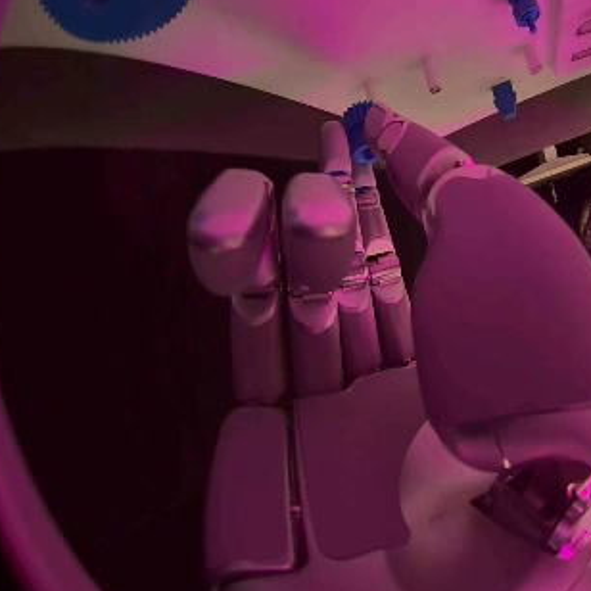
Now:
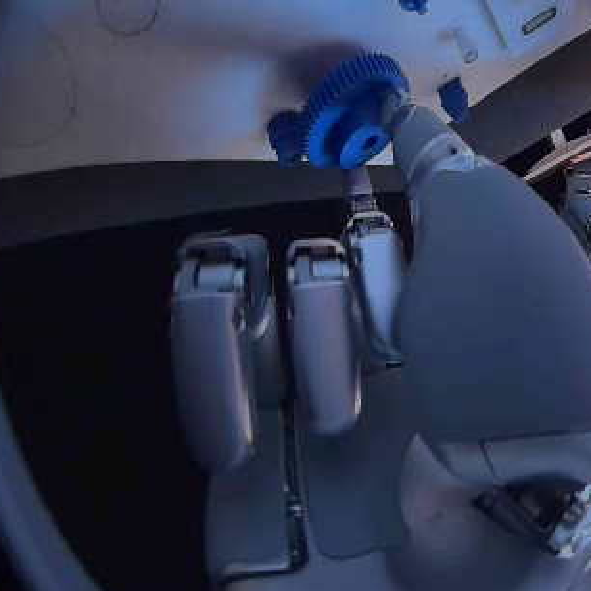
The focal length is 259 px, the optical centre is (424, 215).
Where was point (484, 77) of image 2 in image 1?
[531, 86]
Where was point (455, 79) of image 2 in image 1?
[507, 83]
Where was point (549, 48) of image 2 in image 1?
[580, 74]
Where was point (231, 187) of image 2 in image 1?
[280, 138]
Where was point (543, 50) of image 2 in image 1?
[575, 75]
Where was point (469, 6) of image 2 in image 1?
[542, 31]
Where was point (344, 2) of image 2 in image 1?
[470, 2]
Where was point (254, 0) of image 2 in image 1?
out of view
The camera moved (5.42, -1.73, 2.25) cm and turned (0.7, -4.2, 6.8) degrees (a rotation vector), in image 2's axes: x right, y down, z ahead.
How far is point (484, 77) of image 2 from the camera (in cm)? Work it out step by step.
Same point in image 1: (531, 86)
Lens distortion: too large to triangulate
Depth ~ 19.9 cm
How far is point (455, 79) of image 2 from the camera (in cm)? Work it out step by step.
Same point in image 1: (507, 83)
Lens distortion: too large to triangulate
Depth ~ 18.1 cm
